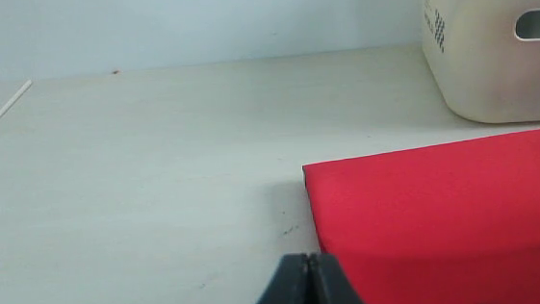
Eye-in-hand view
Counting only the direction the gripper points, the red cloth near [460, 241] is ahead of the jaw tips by 7.7 in.
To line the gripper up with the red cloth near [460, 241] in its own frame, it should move 4.2 in right and 3.9 in down.
